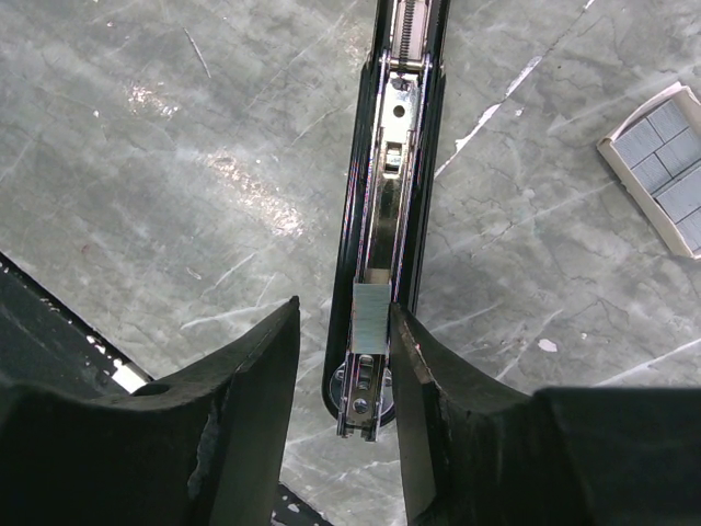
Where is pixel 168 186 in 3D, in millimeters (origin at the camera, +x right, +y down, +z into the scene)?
(-81, -32, 184)

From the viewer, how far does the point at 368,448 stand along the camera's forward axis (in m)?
0.199

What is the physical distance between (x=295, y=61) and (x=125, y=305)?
131 millimetres

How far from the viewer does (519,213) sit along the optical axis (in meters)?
0.174

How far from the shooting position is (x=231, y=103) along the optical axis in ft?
0.573

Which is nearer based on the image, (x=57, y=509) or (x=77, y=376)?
(x=57, y=509)

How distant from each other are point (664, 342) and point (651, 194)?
0.064 m

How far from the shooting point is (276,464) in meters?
0.109

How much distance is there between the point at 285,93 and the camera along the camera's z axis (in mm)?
172

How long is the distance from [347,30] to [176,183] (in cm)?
9.4

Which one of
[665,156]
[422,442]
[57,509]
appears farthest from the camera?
[665,156]

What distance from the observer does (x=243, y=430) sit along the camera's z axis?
80mm

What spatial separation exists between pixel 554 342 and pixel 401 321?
9.4 cm

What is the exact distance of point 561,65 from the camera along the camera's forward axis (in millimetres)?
162

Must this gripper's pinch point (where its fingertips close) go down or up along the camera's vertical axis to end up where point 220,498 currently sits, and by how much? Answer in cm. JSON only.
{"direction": "down", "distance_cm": 2.1}

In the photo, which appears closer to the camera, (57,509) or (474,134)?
(57,509)

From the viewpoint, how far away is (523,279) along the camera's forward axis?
0.178 metres

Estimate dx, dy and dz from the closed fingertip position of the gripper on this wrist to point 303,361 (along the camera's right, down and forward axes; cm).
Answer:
(-1.9, 2.6, 4.4)

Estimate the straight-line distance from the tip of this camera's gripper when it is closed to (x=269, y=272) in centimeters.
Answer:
5.2

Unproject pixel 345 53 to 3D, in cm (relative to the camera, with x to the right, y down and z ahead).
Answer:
(-0.5, -8.1, 16.7)

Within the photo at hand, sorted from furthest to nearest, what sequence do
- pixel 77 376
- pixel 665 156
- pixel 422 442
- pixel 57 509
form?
pixel 77 376 > pixel 665 156 > pixel 422 442 > pixel 57 509

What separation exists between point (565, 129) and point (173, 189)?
0.530 ft

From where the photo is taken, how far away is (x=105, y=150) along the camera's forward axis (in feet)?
0.600

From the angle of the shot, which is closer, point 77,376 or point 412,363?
point 412,363

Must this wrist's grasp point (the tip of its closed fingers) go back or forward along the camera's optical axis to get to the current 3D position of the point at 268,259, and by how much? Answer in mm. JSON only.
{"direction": "forward", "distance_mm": 37}

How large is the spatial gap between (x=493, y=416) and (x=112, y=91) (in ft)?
0.650

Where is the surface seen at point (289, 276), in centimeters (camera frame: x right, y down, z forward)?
(-3.0, 0.7, 18.7)
